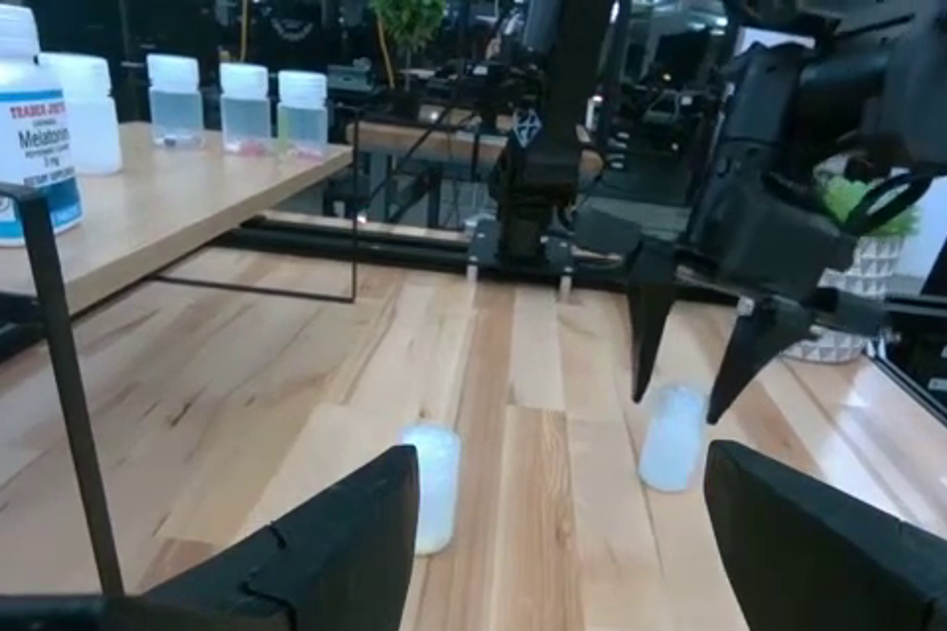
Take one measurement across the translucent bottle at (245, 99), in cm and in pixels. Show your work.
Physical size ≈ 6.0 cm
Opposite edges: (244, 63), (247, 153)
Size in the image = √((247 - 244)² + (153 - 63)²) = 90 px
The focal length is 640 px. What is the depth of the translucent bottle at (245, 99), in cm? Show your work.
Distance from the camera = focal length × physical size / size in the image = 640 × 6.0 / 90 = 42.7 cm
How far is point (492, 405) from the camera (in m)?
0.47
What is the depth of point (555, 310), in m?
0.67
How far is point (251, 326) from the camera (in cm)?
55.3
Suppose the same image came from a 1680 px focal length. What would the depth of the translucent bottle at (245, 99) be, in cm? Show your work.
Distance from the camera = focal length × physical size / size in the image = 1680 × 6.0 / 90 = 112.0 cm
